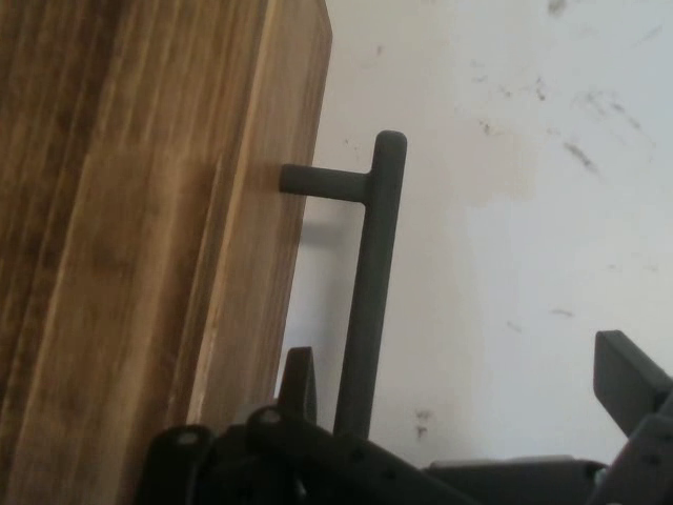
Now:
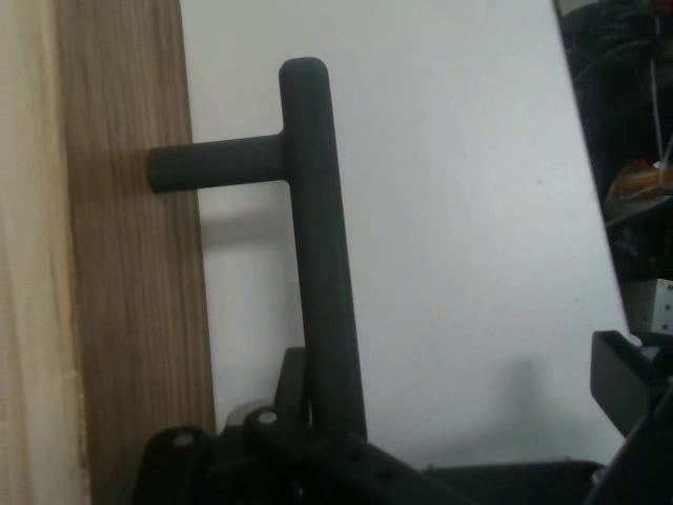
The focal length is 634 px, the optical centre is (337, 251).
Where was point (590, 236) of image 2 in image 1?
out of view
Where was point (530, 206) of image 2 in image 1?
out of view
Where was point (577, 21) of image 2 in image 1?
out of view
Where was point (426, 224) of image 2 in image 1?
out of view
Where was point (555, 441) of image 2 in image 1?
out of view
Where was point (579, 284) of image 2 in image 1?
out of view
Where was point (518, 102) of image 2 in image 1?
out of view
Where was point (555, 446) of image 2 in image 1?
out of view
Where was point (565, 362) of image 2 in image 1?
out of view
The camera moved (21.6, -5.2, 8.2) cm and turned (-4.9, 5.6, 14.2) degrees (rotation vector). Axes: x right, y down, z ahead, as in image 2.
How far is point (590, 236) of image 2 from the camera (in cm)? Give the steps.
Match in image 1: out of view, so can't triangulate
Estimated depth ~ 24.7 cm
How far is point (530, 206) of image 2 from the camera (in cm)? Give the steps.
Match in image 1: out of view, so can't triangulate
Estimated depth ~ 24.9 cm
